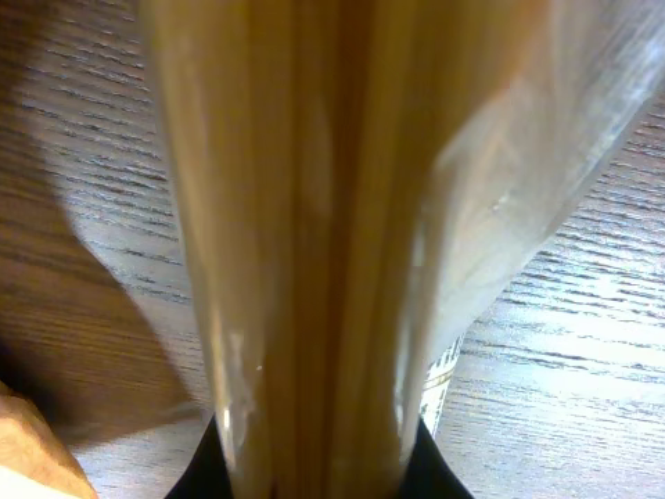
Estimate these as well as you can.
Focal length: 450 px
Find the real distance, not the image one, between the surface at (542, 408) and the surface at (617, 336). 1.2 in
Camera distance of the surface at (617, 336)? 4.5 in
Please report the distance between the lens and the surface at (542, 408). 5.1 in
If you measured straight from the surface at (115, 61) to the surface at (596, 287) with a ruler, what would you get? 4.5 in
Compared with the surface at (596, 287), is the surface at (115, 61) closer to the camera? Yes
